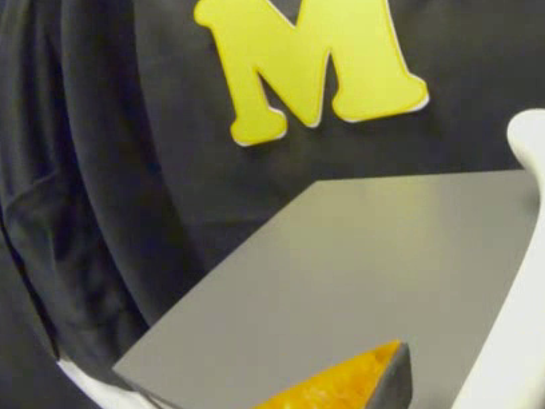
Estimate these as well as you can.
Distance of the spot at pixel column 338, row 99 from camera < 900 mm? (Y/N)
Y
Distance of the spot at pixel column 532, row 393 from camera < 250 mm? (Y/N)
Y
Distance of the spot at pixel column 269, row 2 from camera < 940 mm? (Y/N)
Y
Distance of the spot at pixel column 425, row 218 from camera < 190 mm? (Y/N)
N
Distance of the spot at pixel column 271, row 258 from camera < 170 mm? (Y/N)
N
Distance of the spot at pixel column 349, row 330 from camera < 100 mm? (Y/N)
N
